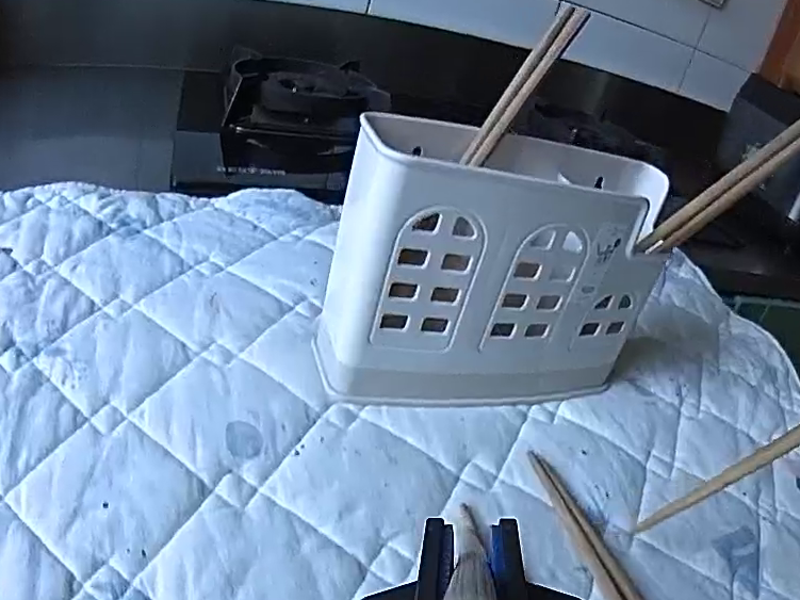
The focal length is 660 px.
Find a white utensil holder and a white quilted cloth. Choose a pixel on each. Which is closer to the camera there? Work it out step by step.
White utensil holder: pixel (499, 281), depth ~ 33.6 cm
White quilted cloth: pixel (84, 484), depth ~ 25.7 cm
Compare the depths: 25.7 < 33.6
Closer: white quilted cloth
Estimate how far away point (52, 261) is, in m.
0.373
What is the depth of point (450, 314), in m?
0.341
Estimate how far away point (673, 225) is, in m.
0.346
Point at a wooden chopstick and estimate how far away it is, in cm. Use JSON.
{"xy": [682, 214], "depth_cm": 34.2}
